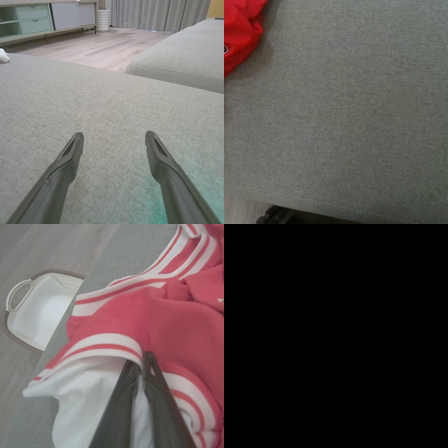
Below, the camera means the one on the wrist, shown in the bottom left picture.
<question>Does the gap between the lens and the white basket near [38, 310] exceed 50 inches? Reply YES or NO.</question>
<answer>NO.</answer>
<question>Does the gap between the lens and point [13, 363] exceed 13 inches? Reply YES or NO.</question>
<answer>YES.</answer>
<question>Does the gap between the lens and point [48, 314] exceed 9 inches? Reply YES or NO.</question>
<answer>YES.</answer>
<question>Does the gap between the lens and point [131, 233] exceed 4.4 inches? Reply YES or NO.</question>
<answer>YES.</answer>
